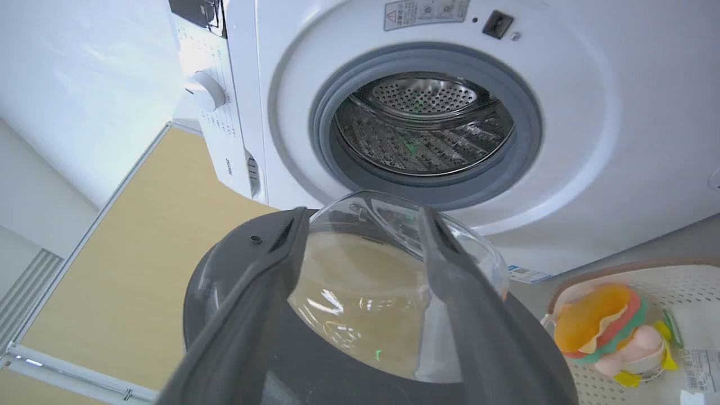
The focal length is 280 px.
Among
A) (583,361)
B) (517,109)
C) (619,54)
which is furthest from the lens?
(583,361)

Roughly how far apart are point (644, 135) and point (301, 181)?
1.686 ft

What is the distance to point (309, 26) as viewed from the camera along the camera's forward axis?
296 mm

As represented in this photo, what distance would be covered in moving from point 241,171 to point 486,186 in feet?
1.56

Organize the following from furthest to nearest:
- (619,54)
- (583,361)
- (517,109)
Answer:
(583,361) > (517,109) > (619,54)

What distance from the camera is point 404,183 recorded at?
0.57 m

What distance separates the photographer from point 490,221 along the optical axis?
0.54 m

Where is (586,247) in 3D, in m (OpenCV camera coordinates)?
(0.450, 0.094, 0.533)

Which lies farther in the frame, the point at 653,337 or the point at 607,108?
the point at 653,337

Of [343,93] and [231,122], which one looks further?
[231,122]

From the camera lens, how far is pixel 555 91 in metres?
0.31

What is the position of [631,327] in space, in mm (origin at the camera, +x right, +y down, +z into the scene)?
(417, 195, 400)

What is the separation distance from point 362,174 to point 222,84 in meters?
0.28

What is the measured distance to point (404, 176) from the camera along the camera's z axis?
571 millimetres

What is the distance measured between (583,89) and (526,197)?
20.7 centimetres

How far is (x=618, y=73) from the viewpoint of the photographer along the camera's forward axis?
0.862 feet

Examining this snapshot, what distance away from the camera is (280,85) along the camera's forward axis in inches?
14.97

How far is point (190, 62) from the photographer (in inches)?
15.14

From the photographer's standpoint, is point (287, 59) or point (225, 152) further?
point (225, 152)

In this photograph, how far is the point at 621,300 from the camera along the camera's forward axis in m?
0.41

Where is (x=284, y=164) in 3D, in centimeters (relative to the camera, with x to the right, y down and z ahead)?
(-13.4, -6.5, 50.7)

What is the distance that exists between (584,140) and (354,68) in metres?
0.31

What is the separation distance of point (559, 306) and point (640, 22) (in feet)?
1.50
